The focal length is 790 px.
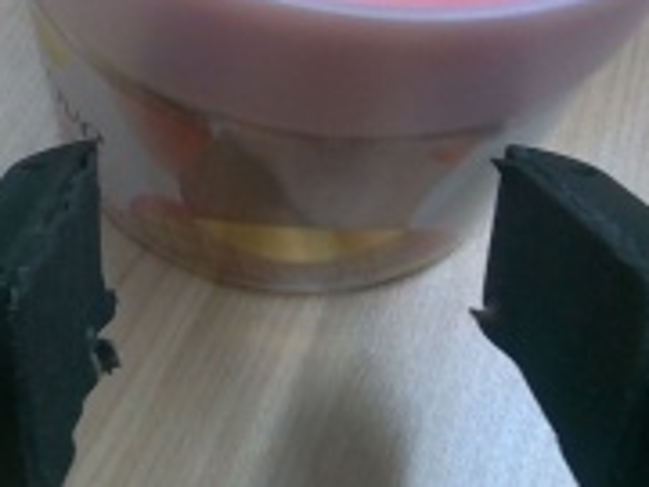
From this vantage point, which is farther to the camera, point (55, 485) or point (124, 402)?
point (124, 402)

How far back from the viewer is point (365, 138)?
0.305 ft

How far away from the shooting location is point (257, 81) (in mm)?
84

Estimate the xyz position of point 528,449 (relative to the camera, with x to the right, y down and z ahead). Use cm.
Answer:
(3.1, 3.2, 13.1)

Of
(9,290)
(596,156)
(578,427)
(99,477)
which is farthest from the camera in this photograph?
(596,156)

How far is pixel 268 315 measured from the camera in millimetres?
133

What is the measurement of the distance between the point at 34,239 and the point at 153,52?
0.084 feet

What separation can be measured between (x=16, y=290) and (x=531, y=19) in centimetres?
5.6

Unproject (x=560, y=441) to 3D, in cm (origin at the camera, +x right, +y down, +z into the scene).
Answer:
(2.5, 2.1, 9.0)

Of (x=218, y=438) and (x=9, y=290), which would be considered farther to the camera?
(x=218, y=438)

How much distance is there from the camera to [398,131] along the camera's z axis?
9.3cm

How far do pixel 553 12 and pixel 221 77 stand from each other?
0.114 feet

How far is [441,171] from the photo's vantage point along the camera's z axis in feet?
0.300

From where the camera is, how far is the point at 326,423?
12.7 centimetres

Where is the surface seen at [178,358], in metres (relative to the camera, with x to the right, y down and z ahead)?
(-0.024, 0.019, 0.127)

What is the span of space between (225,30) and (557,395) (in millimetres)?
53

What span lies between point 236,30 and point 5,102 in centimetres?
8.3

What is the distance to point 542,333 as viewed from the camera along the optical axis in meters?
0.092

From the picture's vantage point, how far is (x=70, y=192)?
0.083m

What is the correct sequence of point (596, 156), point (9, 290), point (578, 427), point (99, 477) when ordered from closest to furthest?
point (9, 290)
point (578, 427)
point (99, 477)
point (596, 156)

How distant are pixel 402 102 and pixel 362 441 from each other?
6.1 centimetres

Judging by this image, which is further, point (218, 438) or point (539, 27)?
point (218, 438)

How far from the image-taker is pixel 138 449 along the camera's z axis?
0.395ft
